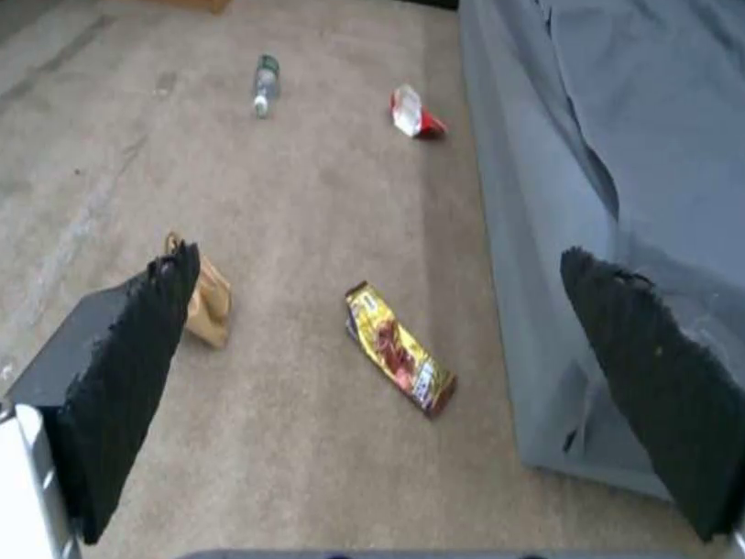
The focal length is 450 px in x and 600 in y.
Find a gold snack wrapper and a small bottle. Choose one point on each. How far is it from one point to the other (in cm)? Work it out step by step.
Gold snack wrapper: at (388, 345), depth ≈ 70.6 cm
Small bottle: at (267, 88), depth ≈ 112.9 cm
Gap in the image plane ≈ 50.8 cm
Depth gap = 112.9 - 70.6 = 42.3 cm
Total distance = √(gap in the image plane² + depth gap²) = √(50.8² + 42.3²) = 66.1 cm
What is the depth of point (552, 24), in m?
0.715
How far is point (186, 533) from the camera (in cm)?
51.7
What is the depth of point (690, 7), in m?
0.891
